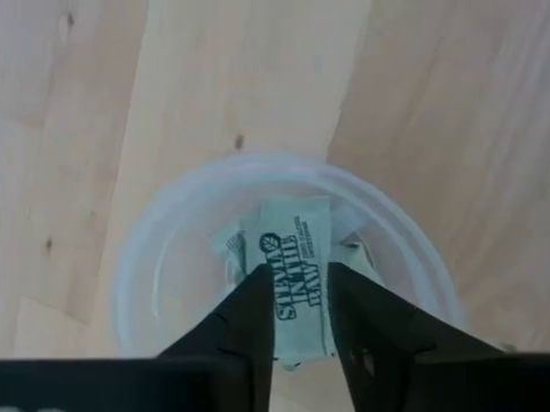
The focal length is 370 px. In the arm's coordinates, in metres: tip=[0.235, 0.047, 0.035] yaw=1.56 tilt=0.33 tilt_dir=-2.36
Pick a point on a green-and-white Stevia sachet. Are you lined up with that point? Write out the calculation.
Green-and-white Stevia sachet: pixel (297, 245)
Spot straight below the gripper: (308, 254)
Error right in the picture ≈ -0.004 m
Error up in the picture ≈ 0.003 m
Picture right, in the arm's axes = (cos(yaw), sin(yaw)) = (cos(1.56), sin(1.56)) = (0.011, 1.000)
Picture up, in the arm's axes = (-sin(yaw), cos(yaw)) = (-1.000, 0.011)
Move = error right × picture right + error up × picture up = -0.004 × (0.011, 1.000) + 0.003 × (-1.000, 0.011) = (-0.003, -0.004) m
Goal = tip + move = (0.235, 0.047) + (-0.003, -0.004) = (0.232, 0.043) m
Length of the move = √((-0.003)² + (-0.004)²) = 0.005 m
Lined up (within 0.02 m)? 0.005 < 0.02, so yes
